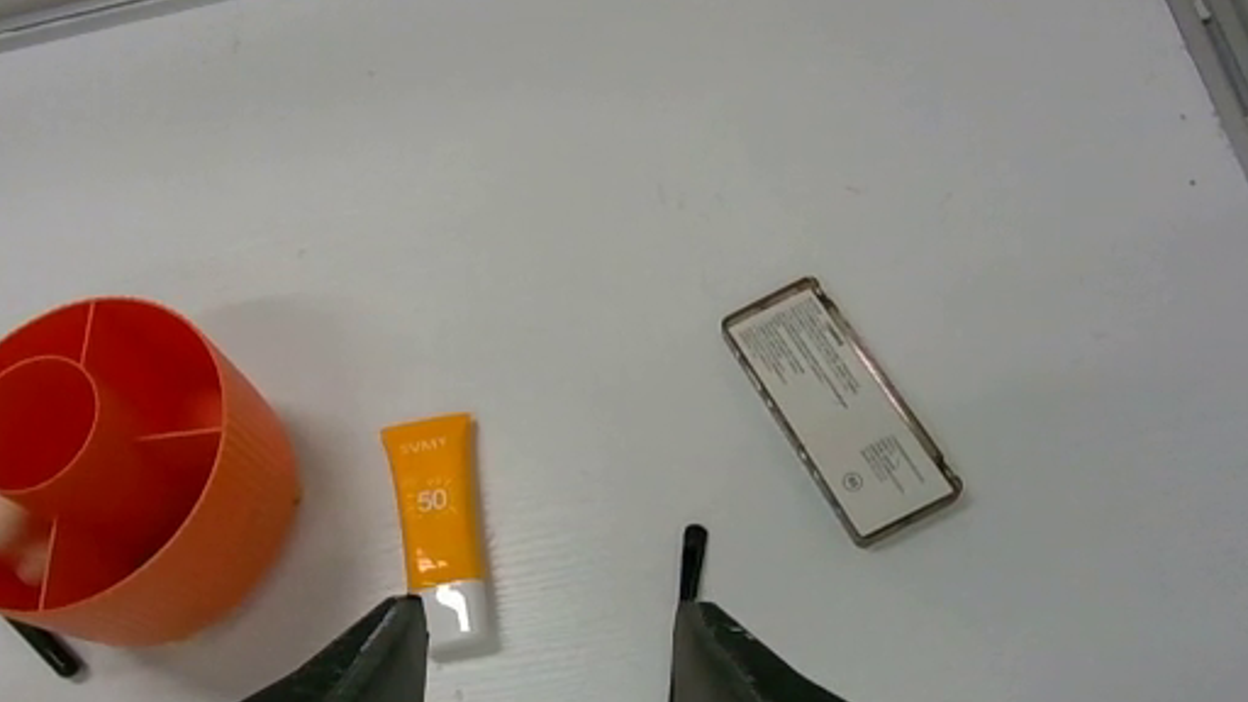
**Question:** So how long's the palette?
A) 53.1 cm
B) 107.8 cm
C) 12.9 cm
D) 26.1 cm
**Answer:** C)

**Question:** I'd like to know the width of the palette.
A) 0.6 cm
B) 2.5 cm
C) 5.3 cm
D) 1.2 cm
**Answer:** C)

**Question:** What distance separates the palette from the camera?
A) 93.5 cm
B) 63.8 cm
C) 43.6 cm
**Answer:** C)

